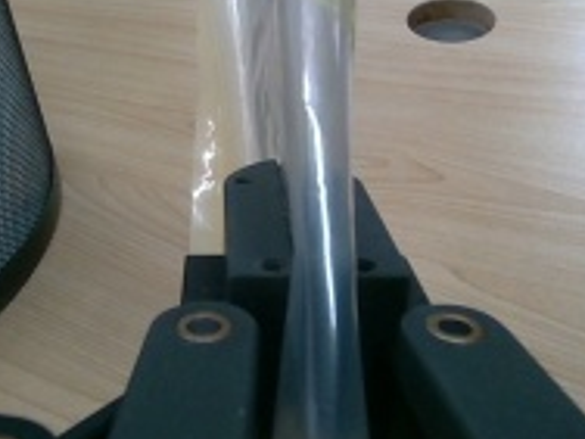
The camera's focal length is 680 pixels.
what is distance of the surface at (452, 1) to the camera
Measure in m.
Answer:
~0.415 meters.
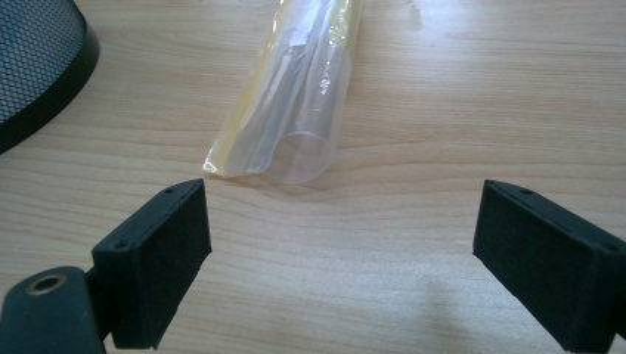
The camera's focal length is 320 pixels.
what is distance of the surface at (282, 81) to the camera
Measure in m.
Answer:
~0.204 meters.
